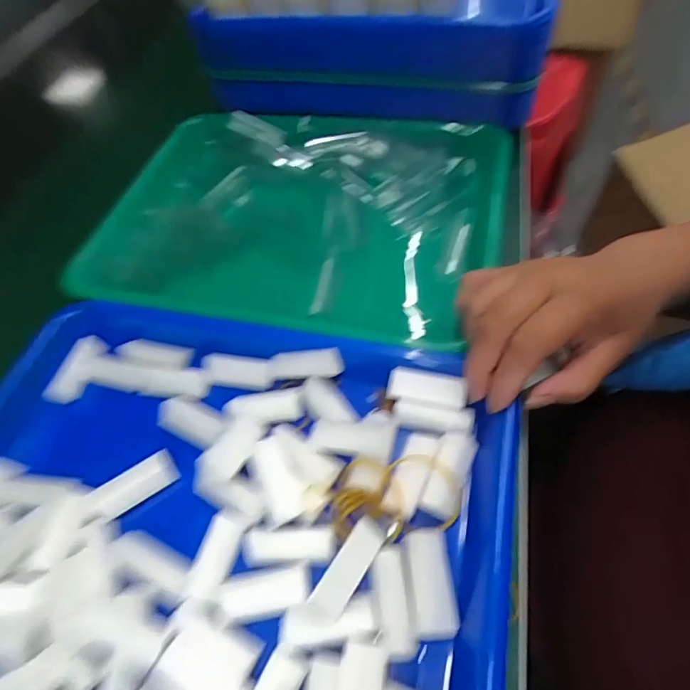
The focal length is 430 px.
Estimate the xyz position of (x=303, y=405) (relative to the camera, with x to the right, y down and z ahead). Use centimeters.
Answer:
(-2.7, 3.9, 27.6)

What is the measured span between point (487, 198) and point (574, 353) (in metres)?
0.180

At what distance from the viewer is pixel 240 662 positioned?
203 mm

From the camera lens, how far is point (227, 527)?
240 mm

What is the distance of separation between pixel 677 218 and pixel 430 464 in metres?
0.885

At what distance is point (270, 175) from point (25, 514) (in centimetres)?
32.7

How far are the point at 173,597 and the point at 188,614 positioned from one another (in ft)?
0.042

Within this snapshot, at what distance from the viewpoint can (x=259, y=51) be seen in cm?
37.6

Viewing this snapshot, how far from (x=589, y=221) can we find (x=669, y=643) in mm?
755

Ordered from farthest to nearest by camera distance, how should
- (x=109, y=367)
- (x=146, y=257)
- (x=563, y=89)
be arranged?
(x=563, y=89) → (x=146, y=257) → (x=109, y=367)

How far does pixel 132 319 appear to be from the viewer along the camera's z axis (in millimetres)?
316

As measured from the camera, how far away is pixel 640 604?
23.1 centimetres

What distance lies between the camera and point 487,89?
365mm

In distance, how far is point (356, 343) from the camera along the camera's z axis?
276mm

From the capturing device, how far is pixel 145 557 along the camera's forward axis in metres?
0.238

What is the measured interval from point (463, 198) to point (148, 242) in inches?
10.69

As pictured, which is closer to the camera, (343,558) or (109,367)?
(343,558)

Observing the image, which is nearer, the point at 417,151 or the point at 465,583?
the point at 465,583

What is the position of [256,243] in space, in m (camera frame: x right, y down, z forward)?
(-0.077, -0.089, 0.373)

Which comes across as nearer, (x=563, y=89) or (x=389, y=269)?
(x=389, y=269)

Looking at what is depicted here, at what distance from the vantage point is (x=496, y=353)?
23.6 cm

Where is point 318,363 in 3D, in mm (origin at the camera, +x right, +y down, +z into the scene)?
(-17, 12, 276)

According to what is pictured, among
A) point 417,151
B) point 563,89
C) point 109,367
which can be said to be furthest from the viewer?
point 563,89
